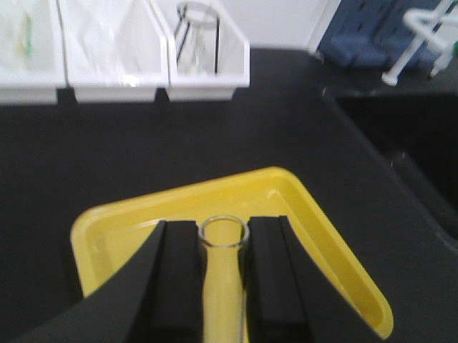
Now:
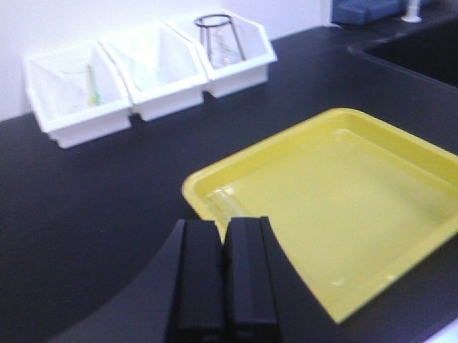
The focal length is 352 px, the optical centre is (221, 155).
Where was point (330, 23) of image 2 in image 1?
[315, 50]
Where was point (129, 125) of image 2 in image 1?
[55, 101]
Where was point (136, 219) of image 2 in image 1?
[19, 245]
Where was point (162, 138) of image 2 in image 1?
[90, 134]
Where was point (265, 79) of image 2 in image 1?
[231, 98]
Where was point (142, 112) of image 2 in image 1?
[77, 90]
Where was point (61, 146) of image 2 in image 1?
out of view
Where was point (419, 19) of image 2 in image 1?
[397, 84]
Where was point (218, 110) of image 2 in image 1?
[167, 119]
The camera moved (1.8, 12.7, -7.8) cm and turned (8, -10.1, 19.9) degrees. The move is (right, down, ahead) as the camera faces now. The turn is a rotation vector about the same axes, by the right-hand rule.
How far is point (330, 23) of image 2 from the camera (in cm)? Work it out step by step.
Match in image 1: (315, 50)
Lens distortion: small
Without the rotation = (315, 50) rotated by (-8, 10.1, -19.9) degrees = (344, 60)
Parallax in y = 60 − 23 = 37 px
Pixels from centre = 60 − 155 = -95 px
Depth = (focal length × move down − pixels from centre × move ahead) / parallax = (352 × 12.7 − (-95) × (-7.8)) / 37 = (4470.4 − 741) / 37 = 3729.4 / 37 = 100.8 cm
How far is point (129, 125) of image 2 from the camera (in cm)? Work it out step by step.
Match in image 1: (55, 101)
Lens distortion: small
Without the rotation = (55, 101) rotated by (-8, 10.1, -19.9) degrees = (125, 197)
Parallax in y = 197 − 125 = 72 px
Pixels from centre = 197 − 155 = 42 px
Depth = (focal length × move down − pixels from centre × move ahead) / parallax = (352 × 12.7 − 42 × (-7.8)) / 72 = (4470.4 − (-327.6)) / 72 = 4798 / 72 = 66.6 cm
